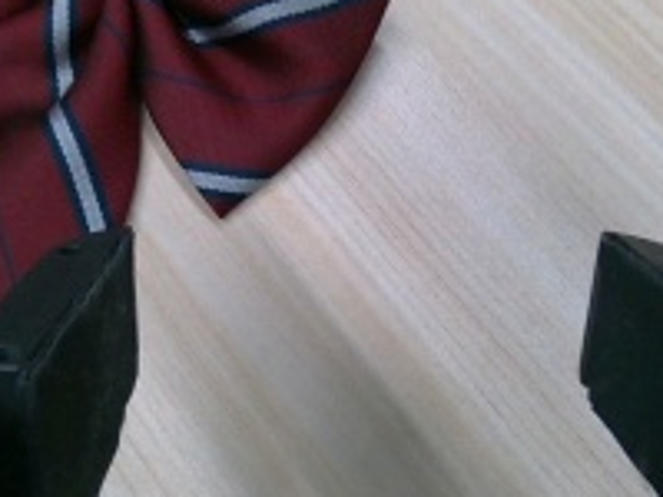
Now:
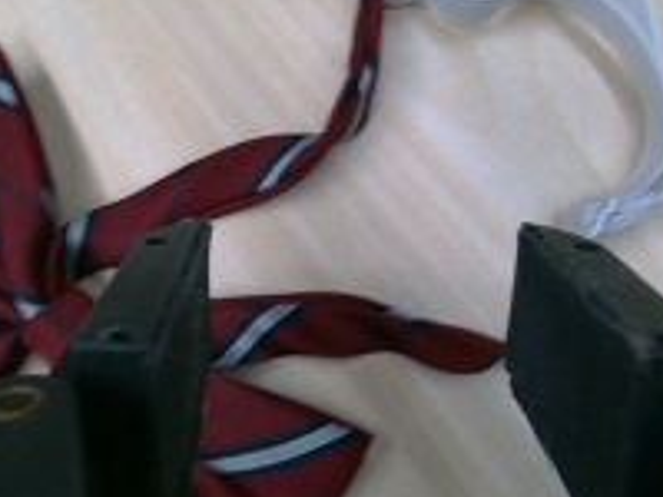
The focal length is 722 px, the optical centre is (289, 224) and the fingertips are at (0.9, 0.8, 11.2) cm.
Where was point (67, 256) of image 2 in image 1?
out of view
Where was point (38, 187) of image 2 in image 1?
out of view
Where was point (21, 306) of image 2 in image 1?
out of view
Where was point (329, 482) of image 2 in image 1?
[354, 33]
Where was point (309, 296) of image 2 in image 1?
out of view
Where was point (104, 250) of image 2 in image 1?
out of view
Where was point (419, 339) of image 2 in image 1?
out of view
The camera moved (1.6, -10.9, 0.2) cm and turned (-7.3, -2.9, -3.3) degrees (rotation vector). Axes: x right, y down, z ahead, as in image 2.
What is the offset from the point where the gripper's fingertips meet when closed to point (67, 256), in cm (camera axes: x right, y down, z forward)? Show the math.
In image 1: out of view, so can't triangulate
Estimated depth: about 15.4 cm
Right of the camera = (x - centre x) * depth / focal length = (67 - 289) * 15.4 / 722 = -4.7 cm
Down from the camera = (y - centre y) * depth / focal length = (256 - 224) * 15.4 / 722 = 0.7 cm
From the fingertips = (right, down, depth) - fingertips = (-4.7, 0.7, 15.4) - (0.9, 0.8, 11.2) = (-5.6, -0.1, 4.2) cm
Between the fingers? no
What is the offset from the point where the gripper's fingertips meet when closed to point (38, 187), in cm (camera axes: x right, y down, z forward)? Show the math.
In image 1: out of view, so can't triangulate
Estimated depth: about 14.9 cm
Right of the camera = (x - centre x) * depth / focal length = (38 - 289) * 14.9 / 722 = -5.2 cm
Down from the camera = (y - centre y) * depth / focal length = (187 - 224) * 14.9 / 722 = -0.8 cm
From the fingertips = (right, down, depth) - fingertips = (-5.2, -0.8, 14.9) - (0.9, 0.8, 11.2) = (-6.1, -1.6, 3.7) cm
Between the fingers? no
